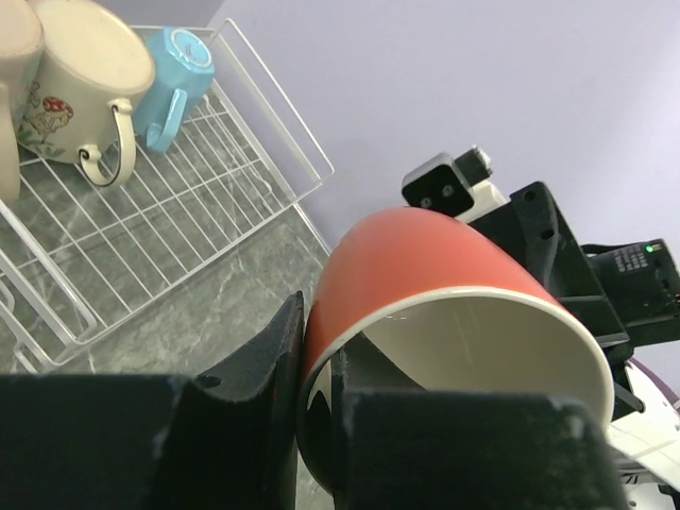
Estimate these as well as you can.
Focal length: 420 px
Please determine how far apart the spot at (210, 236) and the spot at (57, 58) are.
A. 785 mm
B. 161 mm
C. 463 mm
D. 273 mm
D.
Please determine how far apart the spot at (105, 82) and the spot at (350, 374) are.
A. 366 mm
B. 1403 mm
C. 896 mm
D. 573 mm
A.
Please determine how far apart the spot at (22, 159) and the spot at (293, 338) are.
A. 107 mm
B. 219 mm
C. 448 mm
C.
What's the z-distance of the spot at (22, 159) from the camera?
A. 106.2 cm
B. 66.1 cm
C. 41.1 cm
C.
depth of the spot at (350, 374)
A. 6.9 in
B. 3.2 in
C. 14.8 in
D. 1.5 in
B.
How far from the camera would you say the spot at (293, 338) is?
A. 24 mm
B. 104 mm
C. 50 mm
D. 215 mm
B.
